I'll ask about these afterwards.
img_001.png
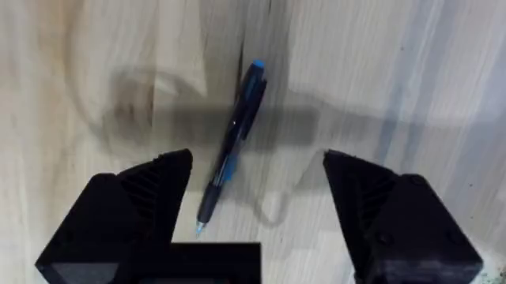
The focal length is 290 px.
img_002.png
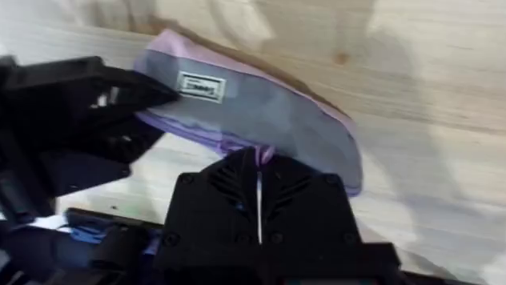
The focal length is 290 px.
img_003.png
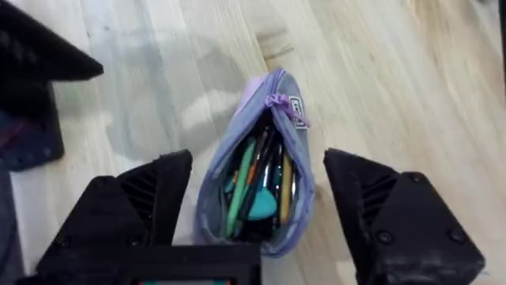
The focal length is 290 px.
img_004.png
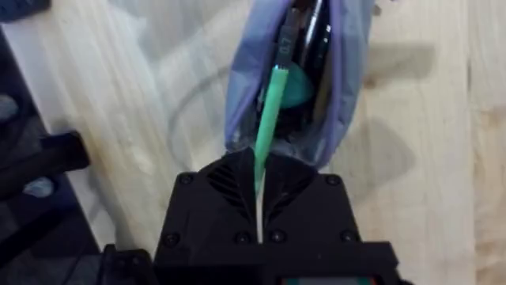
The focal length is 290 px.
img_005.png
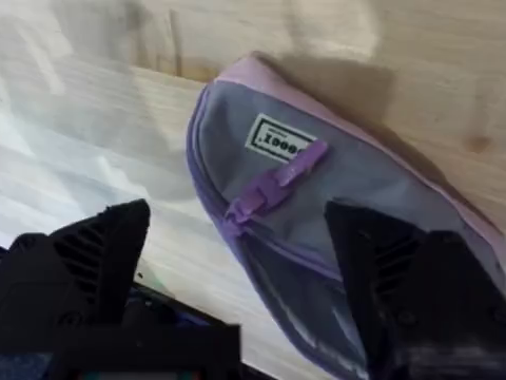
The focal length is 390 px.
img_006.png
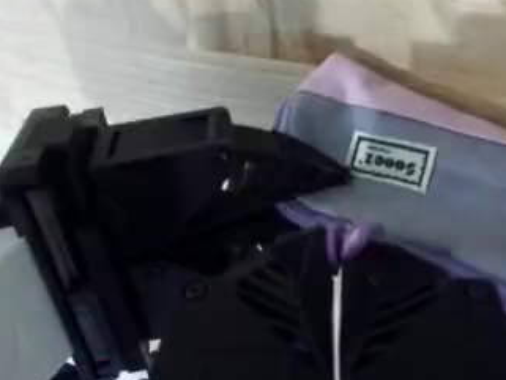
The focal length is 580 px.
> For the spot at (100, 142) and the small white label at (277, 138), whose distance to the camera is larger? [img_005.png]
I think the spot at (100, 142).
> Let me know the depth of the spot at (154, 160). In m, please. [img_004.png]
Close to 0.332 m.
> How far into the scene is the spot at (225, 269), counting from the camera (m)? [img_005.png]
Depth: 0.390 m.
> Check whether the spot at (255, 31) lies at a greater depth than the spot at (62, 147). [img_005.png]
no
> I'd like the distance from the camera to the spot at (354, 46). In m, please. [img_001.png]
Its depth is about 0.198 m.
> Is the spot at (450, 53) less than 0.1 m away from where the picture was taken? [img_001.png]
no
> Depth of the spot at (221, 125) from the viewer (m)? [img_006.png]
The depth is 0.230 m.
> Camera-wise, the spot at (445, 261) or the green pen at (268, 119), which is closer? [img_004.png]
The green pen at (268, 119) is closest.
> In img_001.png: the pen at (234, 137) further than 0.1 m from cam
yes
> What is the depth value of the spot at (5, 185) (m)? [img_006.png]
Approximately 0.203 m.
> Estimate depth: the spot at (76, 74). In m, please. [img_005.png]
Close to 0.316 m.
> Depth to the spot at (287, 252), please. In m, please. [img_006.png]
0.157 m.
